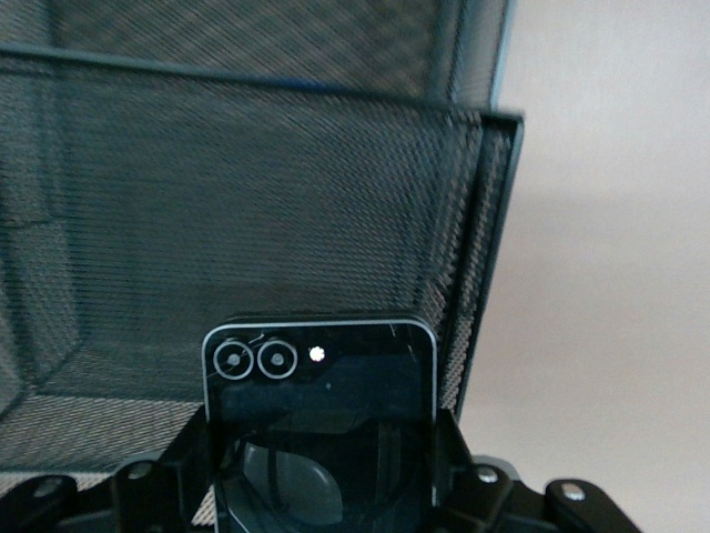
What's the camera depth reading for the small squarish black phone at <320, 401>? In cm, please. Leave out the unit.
14.1
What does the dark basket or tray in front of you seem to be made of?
Metal wire mesh
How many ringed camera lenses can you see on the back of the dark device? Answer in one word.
Two
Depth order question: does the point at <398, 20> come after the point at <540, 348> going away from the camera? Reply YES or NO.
NO
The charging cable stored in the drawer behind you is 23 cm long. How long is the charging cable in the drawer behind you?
The charging cable is 23 cm long.
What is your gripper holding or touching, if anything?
The black phone-like object is between my gripper's fingers, and it looks like they are holding it.
